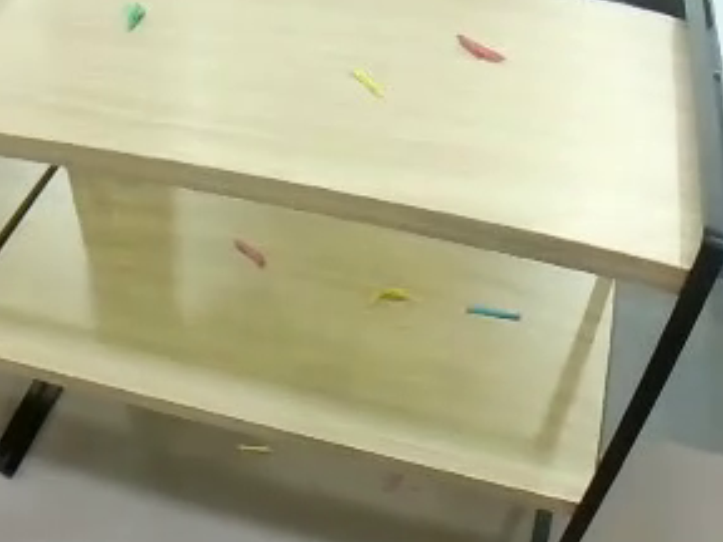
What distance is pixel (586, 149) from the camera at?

37.9 centimeters

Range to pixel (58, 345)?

51.9 centimeters

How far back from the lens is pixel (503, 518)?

63.2 centimeters

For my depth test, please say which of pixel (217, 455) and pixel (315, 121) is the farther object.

pixel (217, 455)

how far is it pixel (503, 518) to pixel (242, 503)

18.9 centimeters

